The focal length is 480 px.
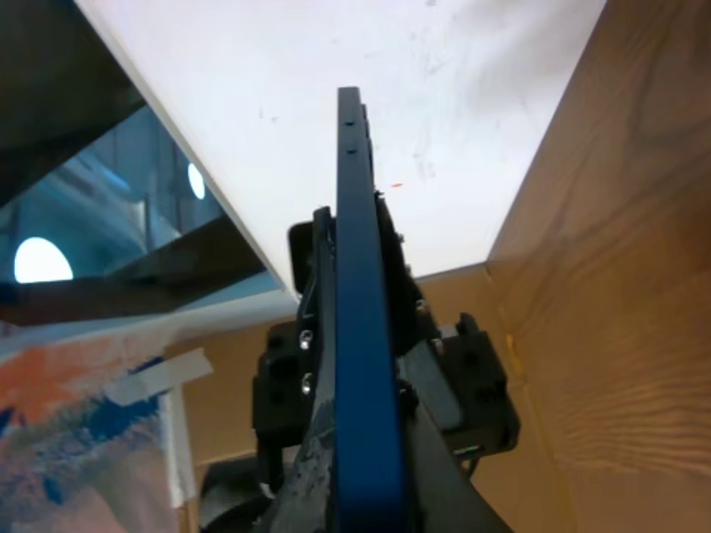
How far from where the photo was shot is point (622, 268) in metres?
0.424

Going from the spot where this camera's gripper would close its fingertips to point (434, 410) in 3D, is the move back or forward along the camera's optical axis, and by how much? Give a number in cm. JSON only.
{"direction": "forward", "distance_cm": 6.0}

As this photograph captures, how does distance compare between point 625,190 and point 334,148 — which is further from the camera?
point 334,148

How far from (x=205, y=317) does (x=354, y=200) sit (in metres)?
0.769

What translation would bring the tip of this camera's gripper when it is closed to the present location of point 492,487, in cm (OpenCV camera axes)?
(21.7, 31.8, 66.5)

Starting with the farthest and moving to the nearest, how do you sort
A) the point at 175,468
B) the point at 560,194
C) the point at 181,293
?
the point at 181,293, the point at 175,468, the point at 560,194

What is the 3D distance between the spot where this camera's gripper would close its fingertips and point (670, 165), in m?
0.341

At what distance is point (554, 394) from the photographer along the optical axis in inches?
26.39

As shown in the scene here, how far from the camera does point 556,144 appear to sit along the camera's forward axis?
1.602ft

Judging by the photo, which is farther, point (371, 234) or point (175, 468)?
point (175, 468)

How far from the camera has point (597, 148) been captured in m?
0.417

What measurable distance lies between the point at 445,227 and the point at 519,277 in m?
0.135

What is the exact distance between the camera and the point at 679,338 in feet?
1.208

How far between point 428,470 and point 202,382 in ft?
2.665

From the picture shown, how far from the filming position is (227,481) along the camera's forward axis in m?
0.240

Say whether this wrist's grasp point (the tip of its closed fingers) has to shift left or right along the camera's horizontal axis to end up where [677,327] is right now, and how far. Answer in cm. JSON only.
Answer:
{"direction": "right", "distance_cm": 24.9}

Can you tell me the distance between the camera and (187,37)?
1.038 feet

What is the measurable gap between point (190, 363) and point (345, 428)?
0.818 m

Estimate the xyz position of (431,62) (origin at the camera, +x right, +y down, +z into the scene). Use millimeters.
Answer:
(61, -162, 380)

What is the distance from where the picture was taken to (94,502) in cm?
73.3

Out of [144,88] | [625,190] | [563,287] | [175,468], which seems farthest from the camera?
[175,468]

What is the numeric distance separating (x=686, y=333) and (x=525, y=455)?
1.557 ft

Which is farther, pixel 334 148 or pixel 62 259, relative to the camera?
pixel 62 259

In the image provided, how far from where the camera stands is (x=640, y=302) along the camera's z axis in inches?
16.08

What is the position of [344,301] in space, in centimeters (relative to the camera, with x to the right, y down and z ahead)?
(-0.2, 0.6, 9.0)

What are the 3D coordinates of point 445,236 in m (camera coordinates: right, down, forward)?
(0.132, -0.045, 0.707)

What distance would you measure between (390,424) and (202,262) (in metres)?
0.710
